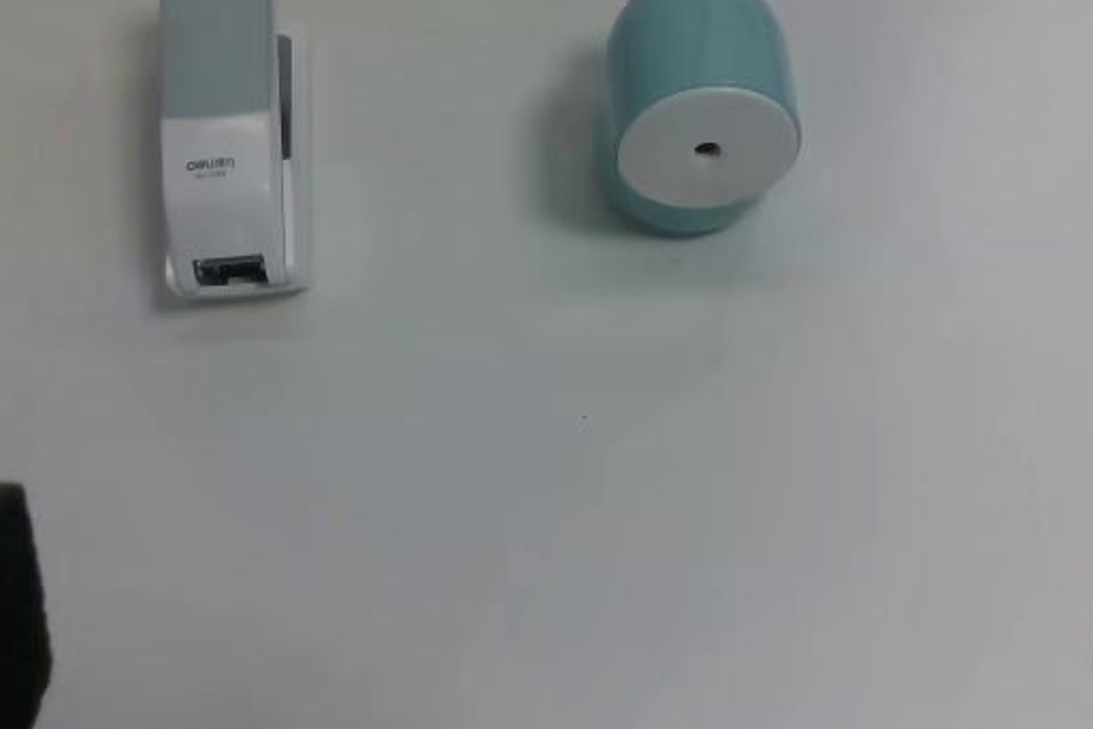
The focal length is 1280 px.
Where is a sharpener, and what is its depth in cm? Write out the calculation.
Position in the image: (697, 101)
Opposite edges: (606, 89), (791, 89)
Size in the image = 791 - 606 = 185 px
True size: about 6.0 cm
Distance = focal length * true size / size in the image = 1280 * 6.0 / 185 = 41.5 cm
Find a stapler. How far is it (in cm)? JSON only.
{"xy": [231, 96], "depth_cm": 42.2}
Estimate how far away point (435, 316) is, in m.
0.448
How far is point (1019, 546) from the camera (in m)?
0.398
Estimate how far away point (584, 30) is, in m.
0.534
